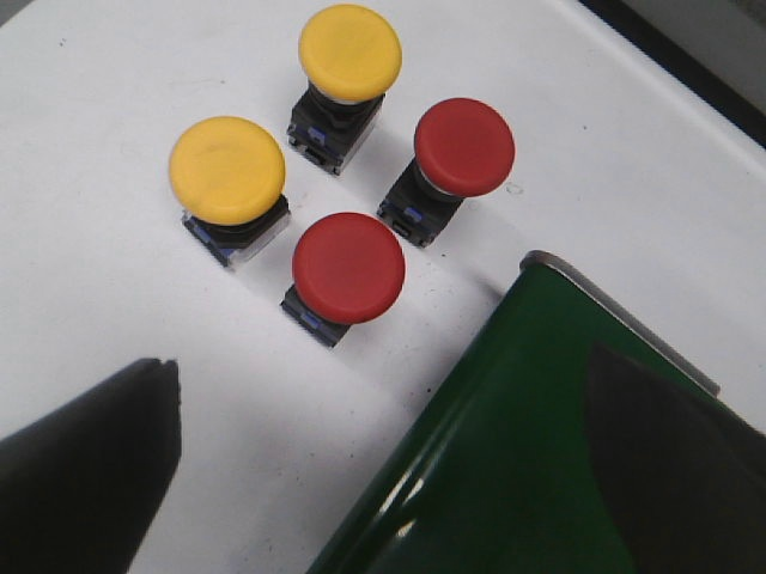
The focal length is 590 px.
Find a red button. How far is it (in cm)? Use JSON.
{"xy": [347, 257], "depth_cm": 19.8}
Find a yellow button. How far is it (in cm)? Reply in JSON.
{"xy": [228, 162], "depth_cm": 19.9}
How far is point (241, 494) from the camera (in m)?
0.244
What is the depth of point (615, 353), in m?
0.213
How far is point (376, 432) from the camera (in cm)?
25.9
